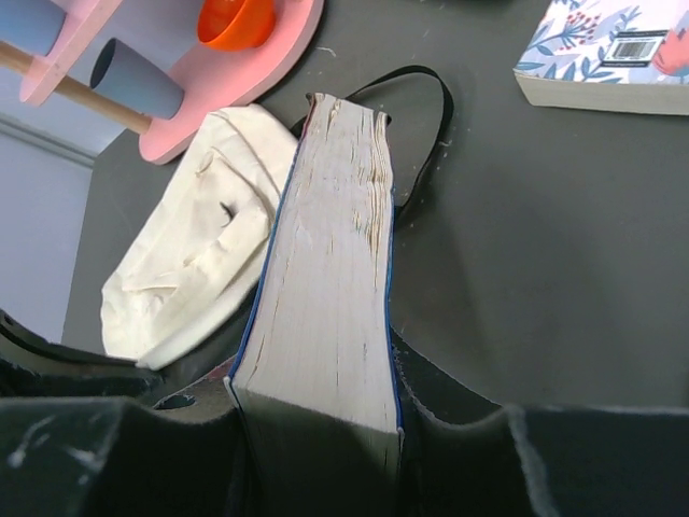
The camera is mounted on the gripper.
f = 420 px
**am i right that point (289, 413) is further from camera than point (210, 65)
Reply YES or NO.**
NO

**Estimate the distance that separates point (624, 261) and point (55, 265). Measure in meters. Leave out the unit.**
0.948

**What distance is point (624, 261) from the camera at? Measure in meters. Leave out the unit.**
0.238

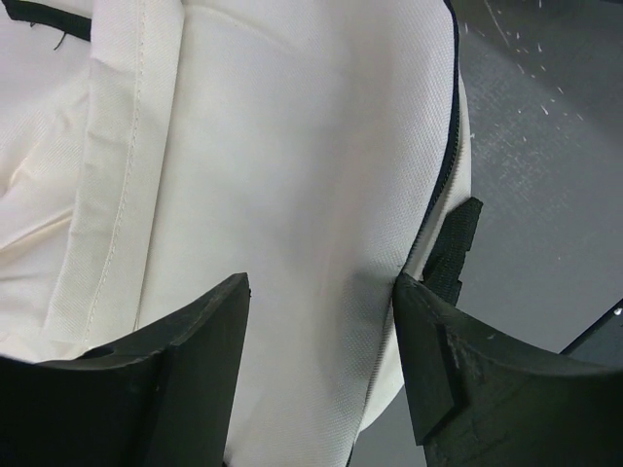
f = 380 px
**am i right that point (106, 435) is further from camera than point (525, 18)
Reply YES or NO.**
NO

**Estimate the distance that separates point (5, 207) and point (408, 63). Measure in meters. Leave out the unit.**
0.216

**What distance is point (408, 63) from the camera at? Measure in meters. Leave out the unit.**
0.133

